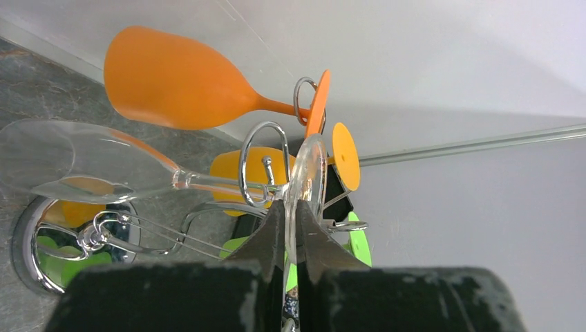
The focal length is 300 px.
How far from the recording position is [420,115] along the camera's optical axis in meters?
0.689

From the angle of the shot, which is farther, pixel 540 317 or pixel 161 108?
pixel 540 317

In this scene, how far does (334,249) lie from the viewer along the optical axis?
0.278 feet

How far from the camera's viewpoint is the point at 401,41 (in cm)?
43.7

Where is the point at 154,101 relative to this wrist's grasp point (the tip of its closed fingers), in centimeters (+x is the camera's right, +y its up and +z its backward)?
(-11.3, 7.1, -8.9)

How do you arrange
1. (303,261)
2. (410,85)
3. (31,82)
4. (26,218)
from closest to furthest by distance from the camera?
1. (303,261)
2. (26,218)
3. (31,82)
4. (410,85)

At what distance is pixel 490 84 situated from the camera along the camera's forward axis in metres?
0.562

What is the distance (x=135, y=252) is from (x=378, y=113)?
0.533 metres

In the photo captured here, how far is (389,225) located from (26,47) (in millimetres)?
899

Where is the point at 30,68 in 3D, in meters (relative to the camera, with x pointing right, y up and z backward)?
(-0.323, 0.119, -0.358)

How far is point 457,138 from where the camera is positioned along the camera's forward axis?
839 mm

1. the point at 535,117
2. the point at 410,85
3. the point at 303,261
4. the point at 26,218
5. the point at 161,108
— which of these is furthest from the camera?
the point at 535,117

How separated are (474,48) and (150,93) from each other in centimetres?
46.6

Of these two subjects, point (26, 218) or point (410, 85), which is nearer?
point (26, 218)

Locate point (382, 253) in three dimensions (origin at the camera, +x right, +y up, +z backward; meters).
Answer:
(0.261, -0.266, -0.919)

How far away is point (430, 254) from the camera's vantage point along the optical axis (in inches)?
33.96

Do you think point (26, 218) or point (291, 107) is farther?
point (26, 218)

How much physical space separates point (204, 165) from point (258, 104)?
41.0cm

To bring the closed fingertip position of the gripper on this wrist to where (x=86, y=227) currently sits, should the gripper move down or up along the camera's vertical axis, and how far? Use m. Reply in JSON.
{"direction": "down", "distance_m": 0.057}

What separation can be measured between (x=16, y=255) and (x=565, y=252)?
41.79 inches

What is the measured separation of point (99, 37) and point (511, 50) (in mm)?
606

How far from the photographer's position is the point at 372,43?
1.441 ft

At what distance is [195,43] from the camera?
24.8cm

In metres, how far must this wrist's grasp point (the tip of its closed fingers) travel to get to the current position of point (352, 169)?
0.202

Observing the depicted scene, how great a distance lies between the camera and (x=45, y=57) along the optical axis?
375 millimetres

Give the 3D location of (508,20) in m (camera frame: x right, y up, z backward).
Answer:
(0.286, 0.199, -0.402)

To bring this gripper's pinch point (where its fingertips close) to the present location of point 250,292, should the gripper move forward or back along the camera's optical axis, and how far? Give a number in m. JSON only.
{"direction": "back", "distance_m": 0.116}
